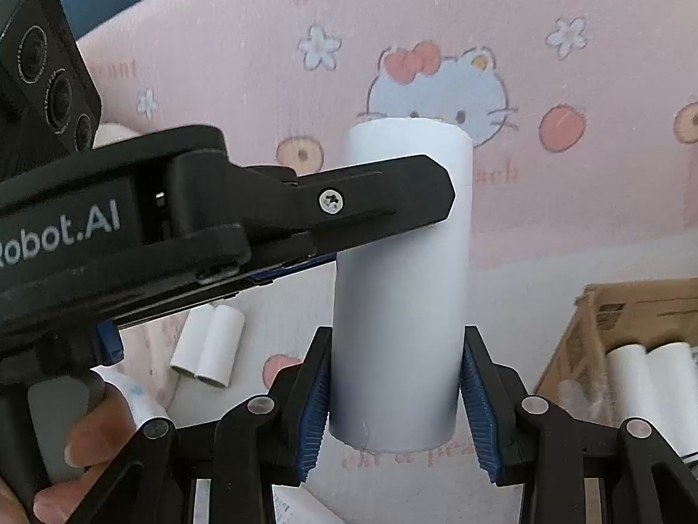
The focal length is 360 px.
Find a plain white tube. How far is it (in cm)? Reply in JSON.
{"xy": [402, 291], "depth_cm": 9.5}
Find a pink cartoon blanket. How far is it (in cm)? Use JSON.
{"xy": [612, 83], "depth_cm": 36.8}
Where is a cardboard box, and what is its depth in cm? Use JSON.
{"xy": [674, 301], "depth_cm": 22.5}
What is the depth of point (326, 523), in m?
0.29
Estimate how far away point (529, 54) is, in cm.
36.7
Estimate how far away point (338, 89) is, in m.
0.41
